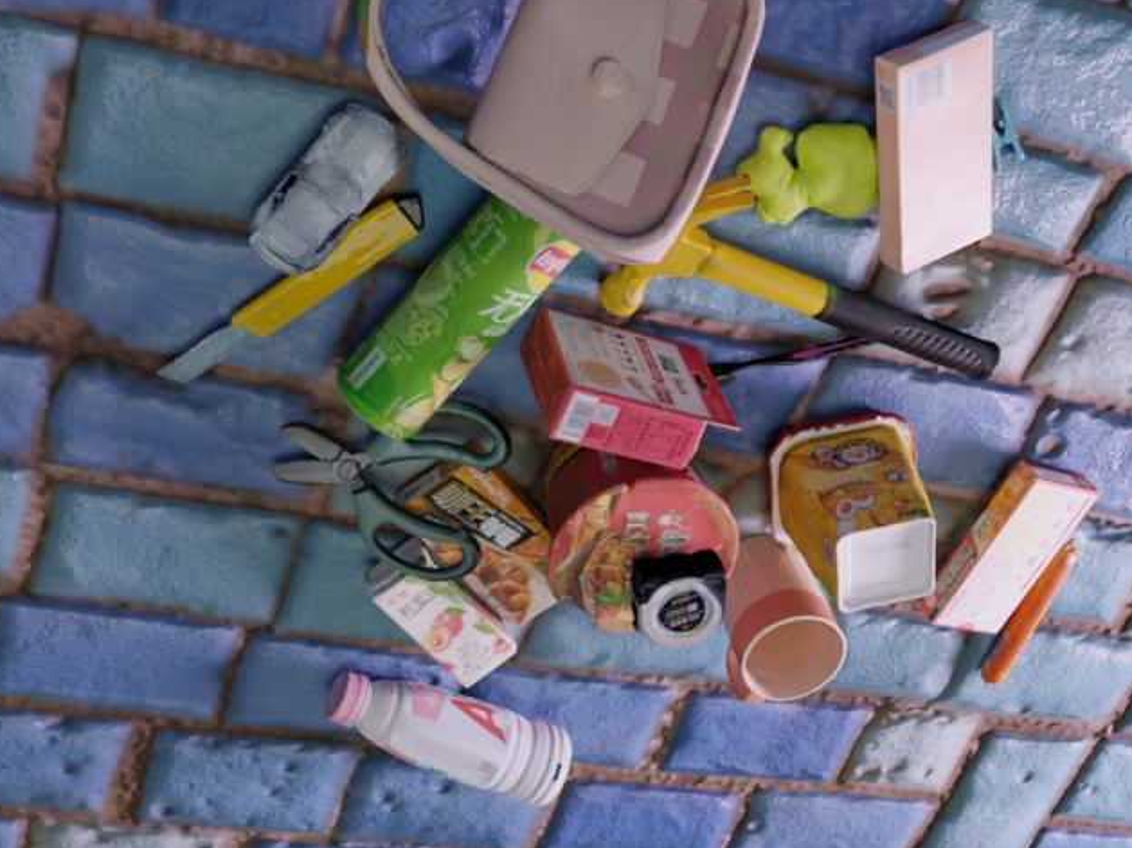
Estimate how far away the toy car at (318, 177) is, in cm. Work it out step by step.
Opposite edges: (386, 117), (263, 261)
Actual span parallel to the image plane ~ 12.0 cm
Span in the image = sqrt((386 - 263)**2 + (261 - 117)**2) = 189 px
Focal length ~ 1650 px
Distance = focal length * actual span / span in the image = 1650 * 12.0 / 189 = 104.8 cm
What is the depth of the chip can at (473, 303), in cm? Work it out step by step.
Opposite edges: (534, 221), (361, 420)
Actual span parallel to the image plane ~ 17.5 cm
Span in the image = sqrt((534 - 361)**2 + (420 - 221)**2) = 264 px
Distance = focal length * actual span / span in the image = 1650 * 17.5 / 264 = 109.4 cm
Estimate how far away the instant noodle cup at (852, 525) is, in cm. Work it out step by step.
Opposite edges: (852, 416), (852, 611)
Actual span parallel to the image plane ~ 14.6 cm
Span in the image = 611 - 416 = 195 px
Distance = focal length * actual span / span in the image = 1650 * 14.6 / 195 = 123.5 cm
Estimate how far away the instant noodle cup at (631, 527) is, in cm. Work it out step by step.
Opposite edges: (647, 462), (647, 637)
Actual span parallel to the image plane ~ 12.7 cm
Span in the image = 637 - 462 = 175 px
Distance = focal length * actual span / span in the image = 1650 * 12.7 / 175 = 119.7 cm
